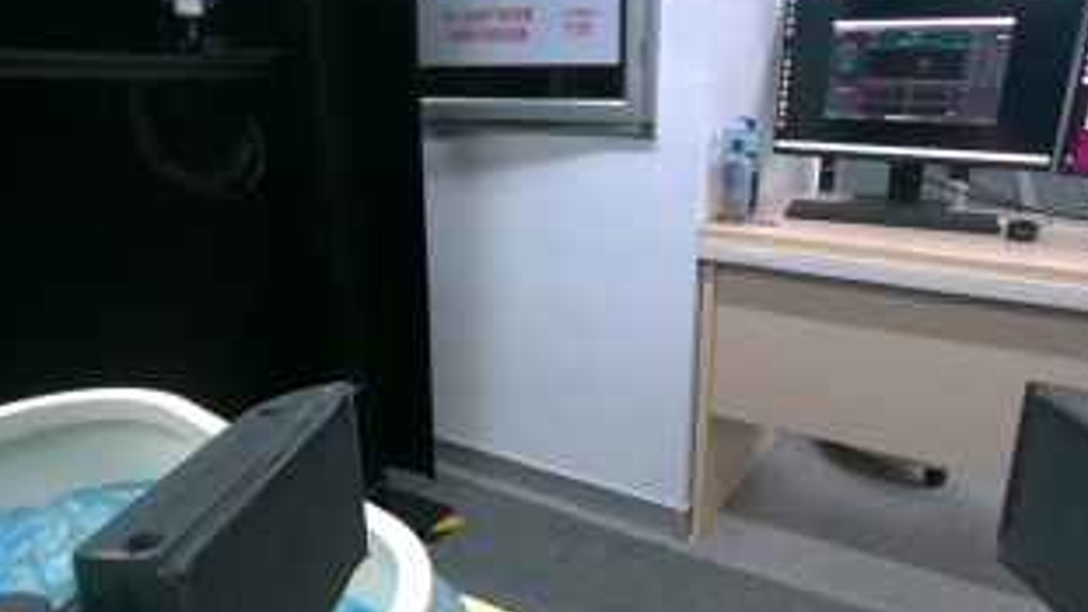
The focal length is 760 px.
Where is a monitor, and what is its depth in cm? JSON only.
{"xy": [925, 71], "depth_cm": 159.8}
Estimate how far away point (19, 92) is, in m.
1.162
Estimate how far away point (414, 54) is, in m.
1.419
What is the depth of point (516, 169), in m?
1.677
